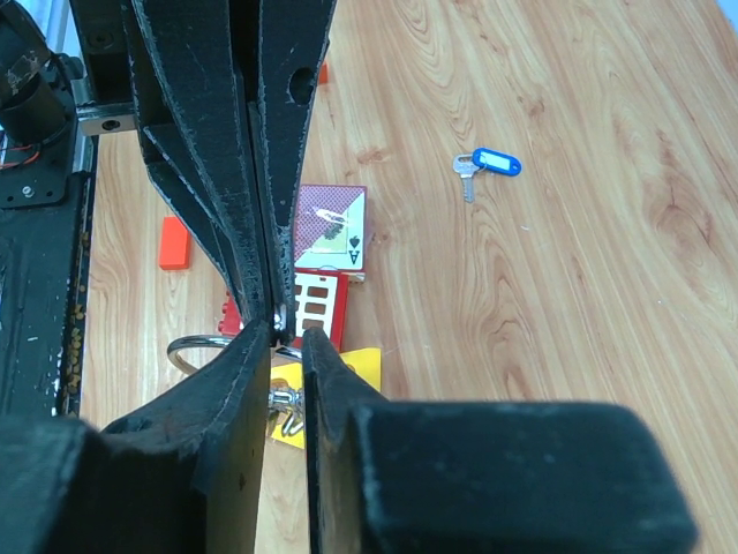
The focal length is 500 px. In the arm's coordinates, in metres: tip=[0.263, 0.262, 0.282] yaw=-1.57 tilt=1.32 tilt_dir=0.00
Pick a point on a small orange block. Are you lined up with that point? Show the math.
Small orange block: at (172, 239)
Where the gripper would land if lowered vertically: (285, 334)
Offset right in the picture ≈ -0.122 m
Offset up in the picture ≈ 0.180 m
Picture right, in the arm's axes = (cos(yaw), sin(yaw)) = (cos(-1.57), sin(-1.57)) = (0.001, -1.000)
Picture up, in the arm's axes = (-sin(yaw), cos(yaw)) = (1.000, 0.001)
Move = offset right · picture right + offset up · picture up = -0.122 · (0.001, -1.000) + 0.180 · (1.000, 0.001) = (0.180, 0.122) m
Goal = tip + move = (0.263, 0.262) + (0.180, 0.122) = (0.443, 0.384) m
Length of the move = √(0.180² + 0.122²) = 0.217 m
Lined up (within 0.02 m)? 0.217 ≥ 0.02, so no
